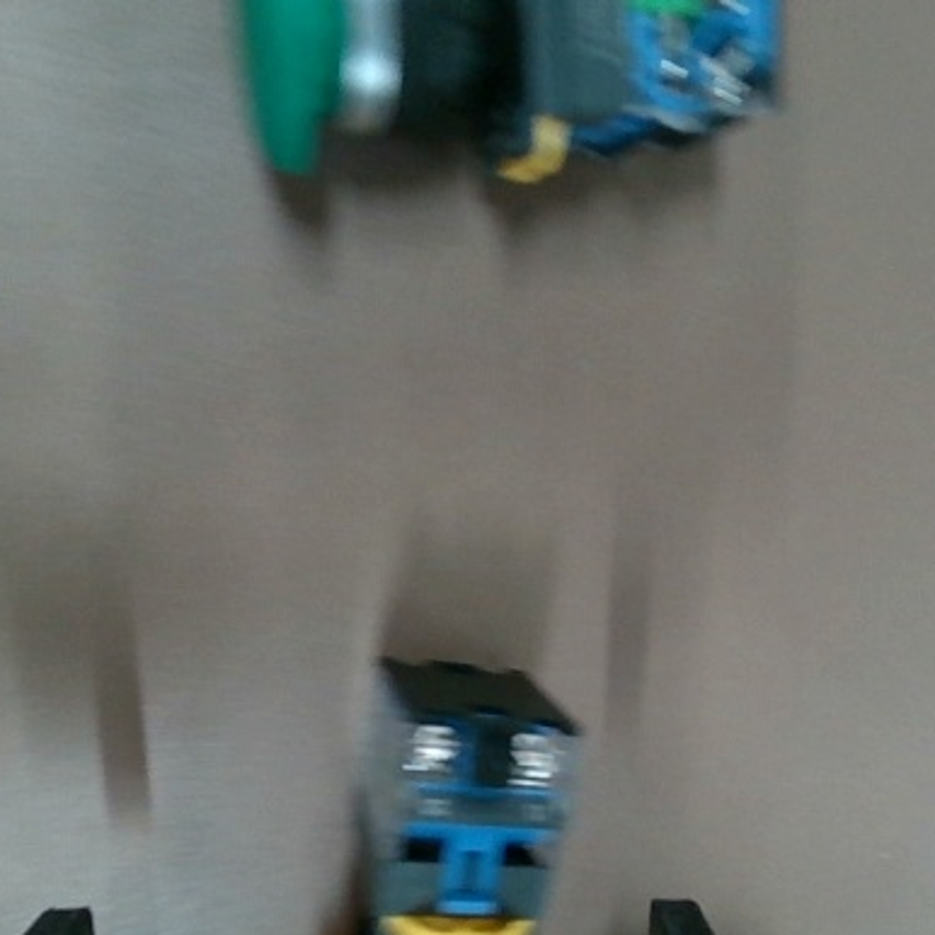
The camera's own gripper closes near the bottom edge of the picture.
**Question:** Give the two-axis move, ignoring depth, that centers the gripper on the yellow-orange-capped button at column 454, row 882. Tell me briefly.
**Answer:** About 1.3 cm to the right and 1.3 cm up.

